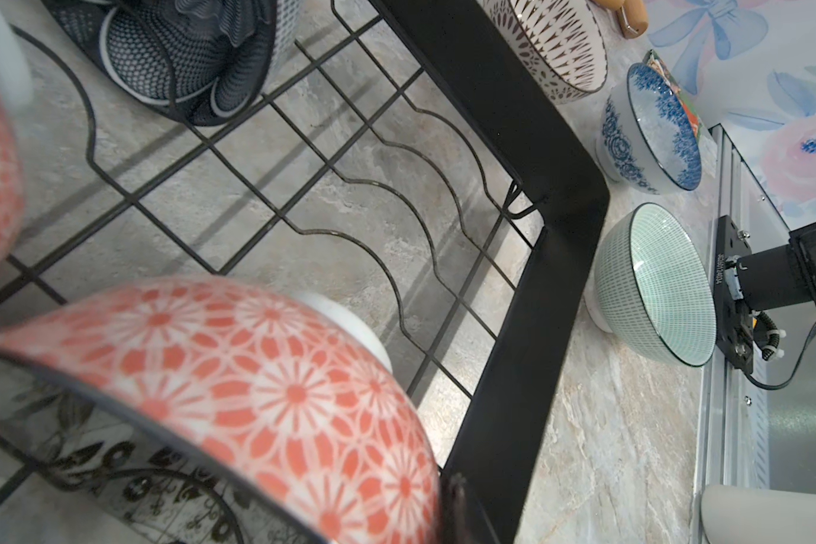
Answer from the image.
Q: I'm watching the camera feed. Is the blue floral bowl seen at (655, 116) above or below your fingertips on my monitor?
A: Above
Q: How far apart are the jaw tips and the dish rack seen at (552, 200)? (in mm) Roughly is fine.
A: About 212 mm
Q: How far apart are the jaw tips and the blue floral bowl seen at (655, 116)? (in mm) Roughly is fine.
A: About 429 mm
